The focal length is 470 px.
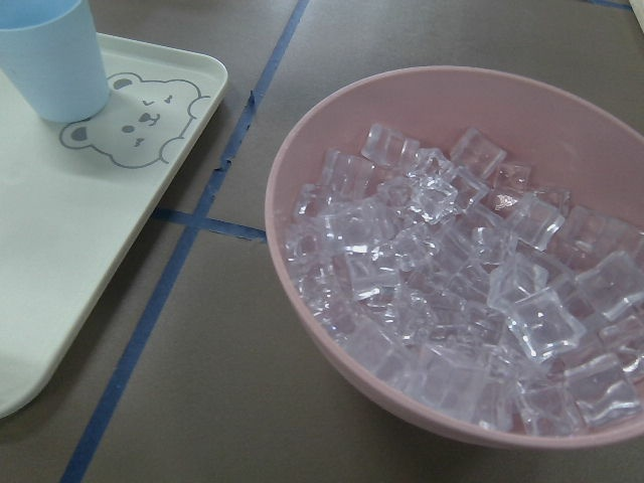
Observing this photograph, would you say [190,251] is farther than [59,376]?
Yes

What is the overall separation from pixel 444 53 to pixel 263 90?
6.93 inches

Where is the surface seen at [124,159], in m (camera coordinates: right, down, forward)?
(-0.145, -0.062, 0.342)

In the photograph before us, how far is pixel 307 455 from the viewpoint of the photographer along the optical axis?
237mm

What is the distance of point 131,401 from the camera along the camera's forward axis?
9.77 inches

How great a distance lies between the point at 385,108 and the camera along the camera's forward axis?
10.36 inches

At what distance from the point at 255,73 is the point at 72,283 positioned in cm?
23.1

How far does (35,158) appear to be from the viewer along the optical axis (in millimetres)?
338

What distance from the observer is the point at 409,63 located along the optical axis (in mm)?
426

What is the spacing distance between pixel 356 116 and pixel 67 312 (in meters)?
0.200

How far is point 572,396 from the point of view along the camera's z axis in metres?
0.199

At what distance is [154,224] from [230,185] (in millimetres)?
59

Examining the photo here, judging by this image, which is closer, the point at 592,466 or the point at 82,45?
the point at 592,466

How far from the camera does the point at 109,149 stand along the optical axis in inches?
13.68

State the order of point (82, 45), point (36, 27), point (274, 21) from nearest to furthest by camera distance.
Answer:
point (36, 27) → point (82, 45) → point (274, 21)

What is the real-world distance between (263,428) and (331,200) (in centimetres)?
12.4

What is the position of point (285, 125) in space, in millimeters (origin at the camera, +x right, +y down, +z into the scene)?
(-30, -95, 373)

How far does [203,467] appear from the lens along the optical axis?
0.232 m

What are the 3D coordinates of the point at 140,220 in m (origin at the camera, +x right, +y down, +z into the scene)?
(-0.117, -0.015, 0.300)

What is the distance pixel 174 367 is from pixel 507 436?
179 mm

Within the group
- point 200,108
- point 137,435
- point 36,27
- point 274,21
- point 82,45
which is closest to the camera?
point 137,435

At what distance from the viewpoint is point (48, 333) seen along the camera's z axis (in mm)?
263

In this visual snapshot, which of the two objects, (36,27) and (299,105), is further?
(299,105)
